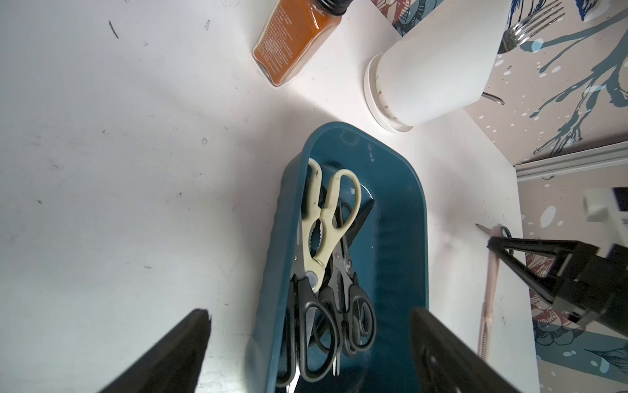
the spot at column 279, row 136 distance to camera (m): 0.235
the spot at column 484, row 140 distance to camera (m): 0.596
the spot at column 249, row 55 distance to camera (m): 0.232
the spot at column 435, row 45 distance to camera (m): 0.242
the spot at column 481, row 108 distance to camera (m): 0.598
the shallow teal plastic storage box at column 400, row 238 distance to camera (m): 0.256
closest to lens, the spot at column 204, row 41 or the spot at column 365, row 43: spot at column 204, row 41
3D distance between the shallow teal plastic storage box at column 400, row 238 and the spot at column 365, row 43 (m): 0.294
